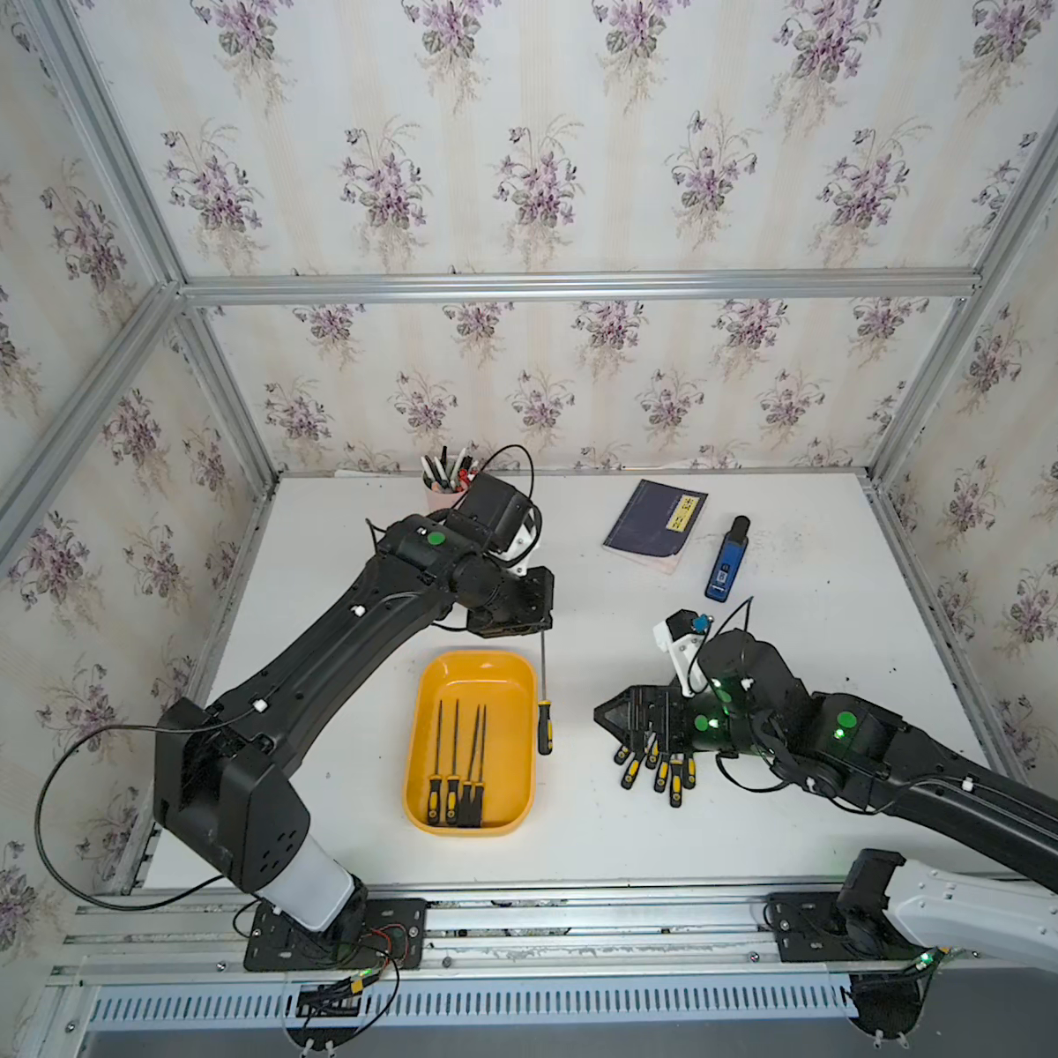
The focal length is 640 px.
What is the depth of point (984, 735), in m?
0.93
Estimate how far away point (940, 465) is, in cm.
109.8
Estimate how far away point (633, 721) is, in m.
0.65
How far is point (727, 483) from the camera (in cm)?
124.0
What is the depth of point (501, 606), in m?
0.67
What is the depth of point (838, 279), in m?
0.99
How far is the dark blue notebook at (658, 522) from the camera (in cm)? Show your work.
Actual size: about 13.1 cm
Endpoints: (624, 507), (691, 537)
Size in pixels = sqrt((691 - 624)^2 + (537 - 507)^2) = 73 px
Distance = focal length * actual size / size in pixels = 640 * 13.1 / 73 = 114.8 cm
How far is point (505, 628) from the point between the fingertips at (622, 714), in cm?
17.5
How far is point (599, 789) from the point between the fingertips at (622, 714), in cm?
17.6
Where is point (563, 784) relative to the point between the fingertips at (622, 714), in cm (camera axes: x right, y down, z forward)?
-6.5, 12.8, 12.3
